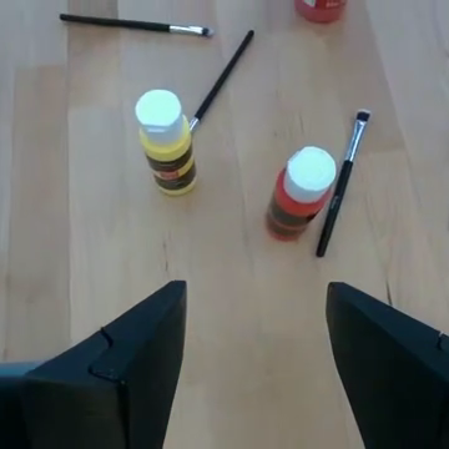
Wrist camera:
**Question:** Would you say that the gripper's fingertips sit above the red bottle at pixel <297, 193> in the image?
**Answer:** no

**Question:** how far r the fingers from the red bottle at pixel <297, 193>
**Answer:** 13.1 centimeters

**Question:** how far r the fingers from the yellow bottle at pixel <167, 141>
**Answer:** 16.1 centimeters

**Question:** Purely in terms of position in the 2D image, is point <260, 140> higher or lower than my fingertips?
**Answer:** higher

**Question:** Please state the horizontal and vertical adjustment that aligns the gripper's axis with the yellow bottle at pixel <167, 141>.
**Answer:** left 4.2 centimeters; up 2.1 centimeters

